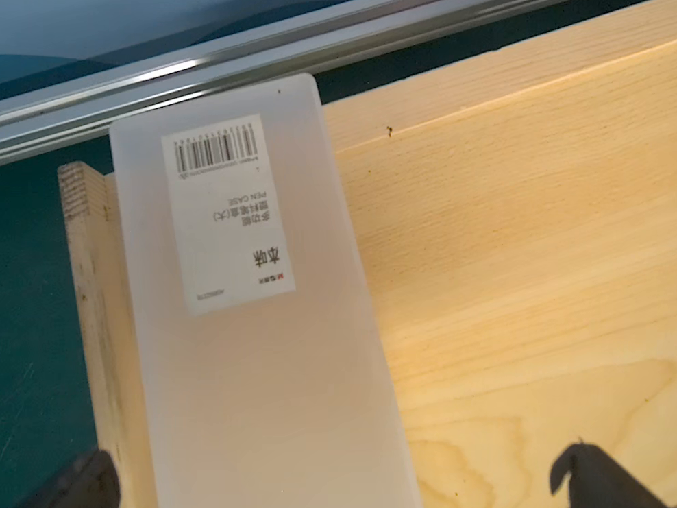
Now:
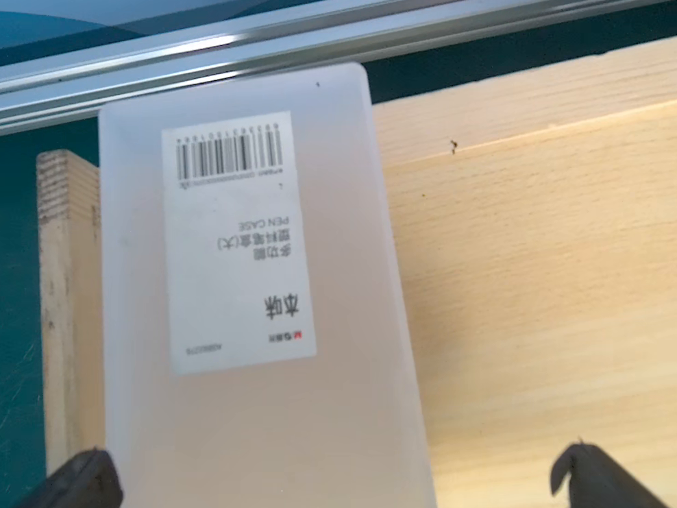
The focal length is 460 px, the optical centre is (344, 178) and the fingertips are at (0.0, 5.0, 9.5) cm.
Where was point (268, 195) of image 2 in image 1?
[248, 177]
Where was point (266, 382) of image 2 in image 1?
[260, 313]
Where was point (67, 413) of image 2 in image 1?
[104, 364]
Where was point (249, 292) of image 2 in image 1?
[241, 249]
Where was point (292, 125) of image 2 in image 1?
[262, 123]
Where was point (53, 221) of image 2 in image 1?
[76, 218]
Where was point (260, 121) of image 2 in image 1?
[237, 123]
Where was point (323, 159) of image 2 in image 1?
[288, 146]
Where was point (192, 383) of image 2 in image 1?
[204, 321]
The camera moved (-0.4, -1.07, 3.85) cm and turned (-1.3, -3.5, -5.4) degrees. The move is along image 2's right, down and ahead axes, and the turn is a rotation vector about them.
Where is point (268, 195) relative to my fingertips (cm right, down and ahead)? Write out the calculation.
In image 1: (248, 177)
Lens distortion: small
With the camera's turn undone = (248, 177) rotated by (1.3, 3.5, 5.4) degrees = (278, 159)
Parallax in y = 159 - 195 = -36 px
Pixels from centre = 159 - 178 = -19 px
Depth = (focal length × move down - pixels from centre × move ahead) / parallax = (460 × (-1.07) - (-19) × 3.85) / (-36) = (-492.2 - (-73.15)) / (-36) = -419.05 / (-36) = 11.6 cm
Right of the camera = (x - centre x) × depth / focal length = (268 - 344) × 11.6 / 460 = -1.9 cm
Down from the camera = (y - centre y) × depth / focal length = (195 - 178) × 11.6 / 460 = 0.4 cm
From the fingertips = (right, down, depth) - fingertips = (-1.9, 0.4, 11.6) - (0.0, 5.0, 9.5) = (-1.9, -4.6, 2.1) cm
Would the fingertips close on that exact spot? no
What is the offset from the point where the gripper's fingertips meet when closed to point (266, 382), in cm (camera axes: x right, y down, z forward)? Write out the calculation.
In image 1: (260, 313)
Lens distortion: small
With the camera's turn undone = (260, 313) rotated by (1.3, 3.5, 5.4) degrees = (278, 293)
Parallax in y = 293 - 382 = -89 px
Pixels from centre = 293 - 178 = 115 px
Depth = (focal length × move down - pixels from centre × move ahead) / parallax = (460 × (-1.07) - 115 × 3.85) / (-89) = (-492.2 - 442.75) / (-89) = -934.95 / (-89) = 10.5 cm
Right of the camera ≈ -1.8 cm
Down from the camera ≈ 4.3 cm
From the fingertips = (right, down, depth) - fingertips = (-1.8, 4.3, 10.5) - (0.0, 5.0, 9.5) = (-1.8, -0.7, 1.0) cm
Would the fingertips close on that exact spot? maybe
